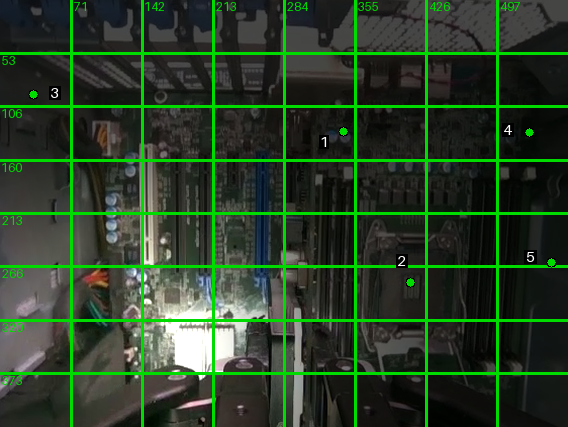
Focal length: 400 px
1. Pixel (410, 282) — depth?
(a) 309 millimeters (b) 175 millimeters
a
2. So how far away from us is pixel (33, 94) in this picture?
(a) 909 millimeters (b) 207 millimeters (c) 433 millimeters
b
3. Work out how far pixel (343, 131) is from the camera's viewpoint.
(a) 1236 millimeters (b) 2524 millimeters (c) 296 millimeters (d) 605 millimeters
c
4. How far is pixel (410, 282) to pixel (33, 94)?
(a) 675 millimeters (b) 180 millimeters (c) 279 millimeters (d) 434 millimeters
c
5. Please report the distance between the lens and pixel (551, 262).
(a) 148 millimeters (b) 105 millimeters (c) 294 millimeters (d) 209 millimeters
c
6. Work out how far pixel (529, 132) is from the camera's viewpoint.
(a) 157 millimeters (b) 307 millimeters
b
